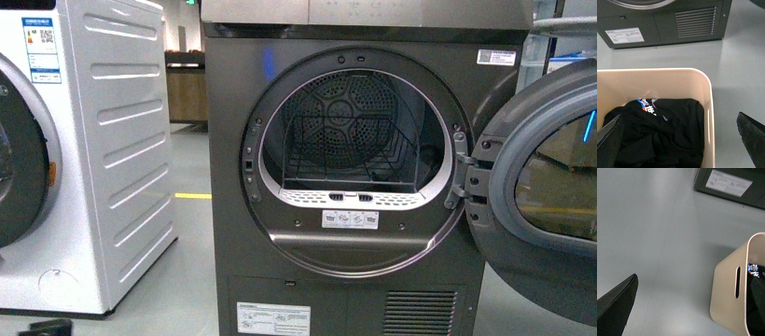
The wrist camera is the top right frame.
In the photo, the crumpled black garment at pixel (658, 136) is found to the left of the gripper.
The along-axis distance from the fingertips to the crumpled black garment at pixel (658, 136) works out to 8 inches.
